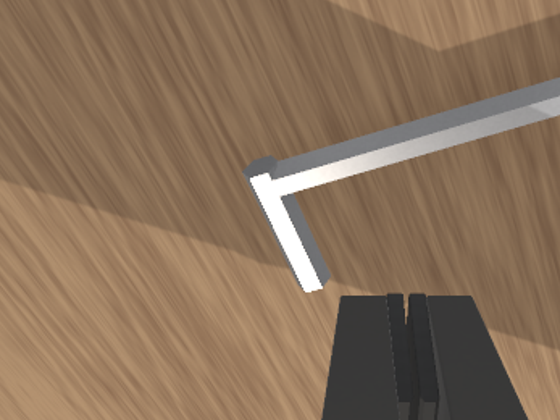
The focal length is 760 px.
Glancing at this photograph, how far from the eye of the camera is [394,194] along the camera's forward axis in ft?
0.548

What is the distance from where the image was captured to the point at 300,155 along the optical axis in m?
0.159

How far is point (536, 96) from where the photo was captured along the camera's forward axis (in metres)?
0.145

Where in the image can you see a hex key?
(425,138)

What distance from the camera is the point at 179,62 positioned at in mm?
153

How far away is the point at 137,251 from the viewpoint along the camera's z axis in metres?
0.181

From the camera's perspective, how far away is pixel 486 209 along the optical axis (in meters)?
0.168

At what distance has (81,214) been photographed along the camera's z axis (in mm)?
176

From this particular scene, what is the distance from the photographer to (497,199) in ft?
0.545
